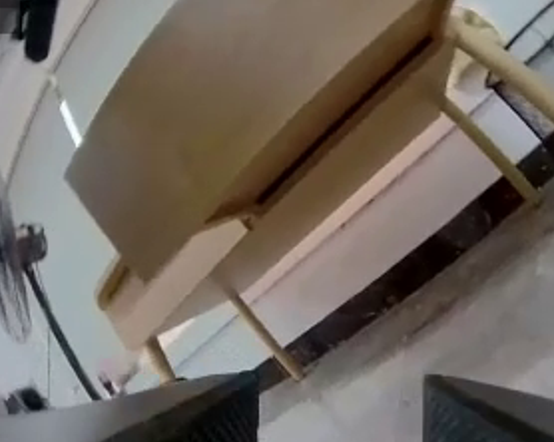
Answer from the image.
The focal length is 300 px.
Query: So how far is the surface at (x=168, y=6) from the surface at (x=403, y=98)? [m]
Result: 1.60
Query: How far is the surface at (x=373, y=36) from me, looking through this camera? [m]
Result: 0.14
Query: As seen in the photo, which lies farther from the camera: the surface at (x=477, y=202) or the surface at (x=168, y=6)?
Result: surface at (x=168, y=6)
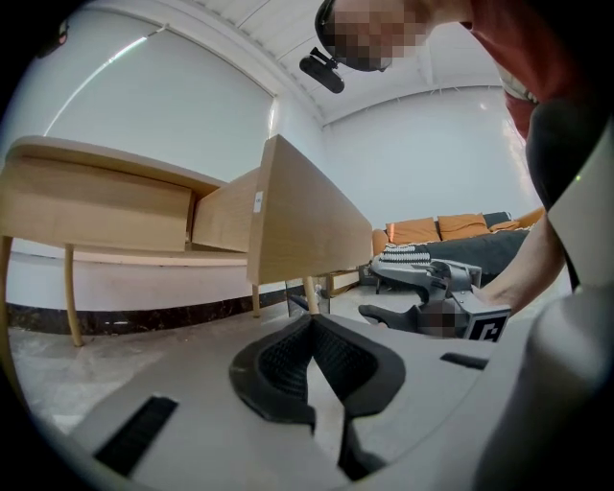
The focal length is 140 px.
Query: So how far is the surface at (x=211, y=305) from the surface at (x=249, y=336)? [m]
Result: 0.29
Query: How far is the surface at (x=372, y=292) from me, looking through this camera? [m]
Result: 1.17
Query: As seen in the photo, which lies farther from the camera: the surface at (x=280, y=186) or the surface at (x=211, y=305)?
Result: surface at (x=211, y=305)
